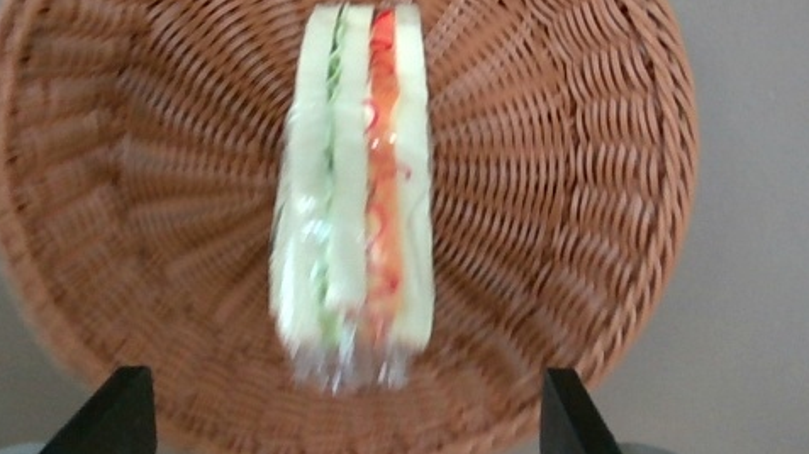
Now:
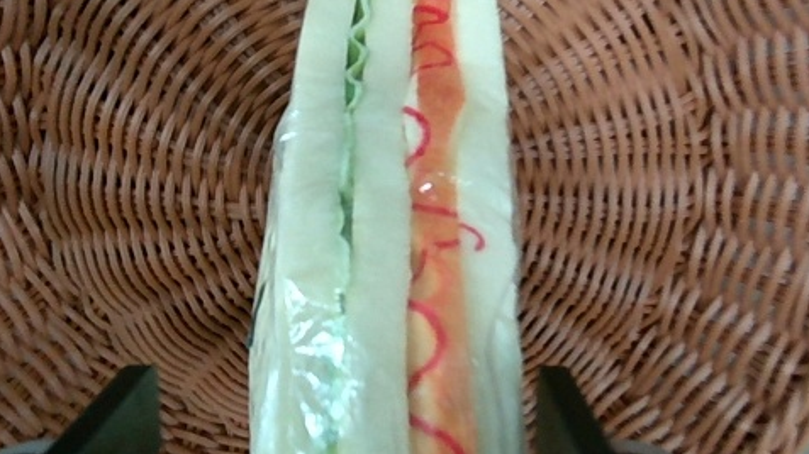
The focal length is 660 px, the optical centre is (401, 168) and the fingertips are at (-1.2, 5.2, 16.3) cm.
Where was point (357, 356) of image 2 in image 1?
[337, 231]
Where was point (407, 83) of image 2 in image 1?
[366, 86]
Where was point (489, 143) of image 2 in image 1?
[415, 118]
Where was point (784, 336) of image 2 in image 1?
[625, 250]
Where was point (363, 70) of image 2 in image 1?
[338, 79]
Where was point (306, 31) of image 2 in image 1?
[302, 58]
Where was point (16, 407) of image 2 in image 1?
[103, 326]
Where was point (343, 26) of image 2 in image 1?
[325, 53]
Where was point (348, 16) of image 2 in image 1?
[328, 47]
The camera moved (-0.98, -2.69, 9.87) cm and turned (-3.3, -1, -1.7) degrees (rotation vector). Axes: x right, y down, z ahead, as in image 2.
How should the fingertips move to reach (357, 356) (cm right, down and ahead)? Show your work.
In image 1: (337, 231)
Lens distortion: small
With the camera's turn undone = (337, 231) rotated by (3.3, 1, 1.7) degrees = (348, 191)
Shift in y = 191 − 356 = -165 px
Pixels from centre = 191 − 168 = 23 px
Depth = (focal length × move down − pixels from centre × move ahead) / shift = (660 × (-2.69) − 23 × 9.87) / (-165) = (-1775.4 − 227.01) / (-165) = -2002.41 / (-165) = 12.1 cm
Right of the camera = (x − centre x) × depth / focal length = (357 − 401) × 12.1 / 660 = -0.8 cm
Down from the camera = (y − centre y) × depth / focal length = (356 − 168) × 12.1 / 660 = 3.4 cm
From the fingertips = (right, down, depth) − fingertips = (-0.8, 3.4, 12.1) − (-1.2, 5.2, 16.3) = (0.4, -1.8, -4.2) cm
Would the fingertips close on that exact spot? no
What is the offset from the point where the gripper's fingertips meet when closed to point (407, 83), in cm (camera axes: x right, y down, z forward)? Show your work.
In image 1: (366, 86)
Lens distortion: small
With the camera's turn undone = (366, 86) rotated by (3.3, 1, 1.7) degrees = (380, 46)
Shift in y = 46 − 83 = -37 px
Pixels from centre = 46 − 168 = -122 px
Depth = (focal length × move down − pixels from centre × move ahead) / shift = (660 × (-2.69) − (-122) × 9.87) / (-37) = (-1775.4 − (-1204.14)) / (-37) = -571.26 / (-37) = 15.4 cm
Right of the camera = (x − centre x) × depth / focal length = (407 − 401) × 15.4 / 660 = 0.1 cm
Down from the camera = (y − centre y) × depth / focal length = (83 − 168) × 15.4 / 660 = -2.0 cm
From the fingertips = (right, down, depth) − fingertips = (0.1, -2.0, 15.4) − (-1.2, 5.2, 16.3) = (1.3, -7.2, -0.9) cm
Would the fingertips close on that exact spot? no
